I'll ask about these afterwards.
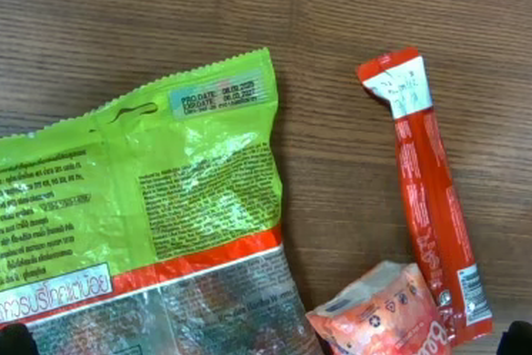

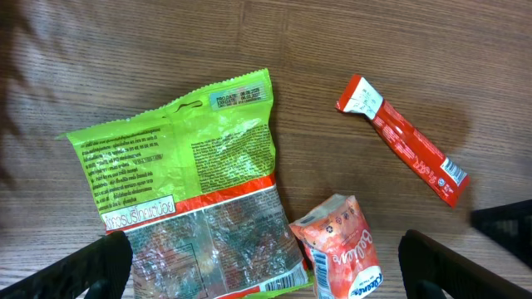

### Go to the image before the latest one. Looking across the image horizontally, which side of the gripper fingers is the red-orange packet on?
right

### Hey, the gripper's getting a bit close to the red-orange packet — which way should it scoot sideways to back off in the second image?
left

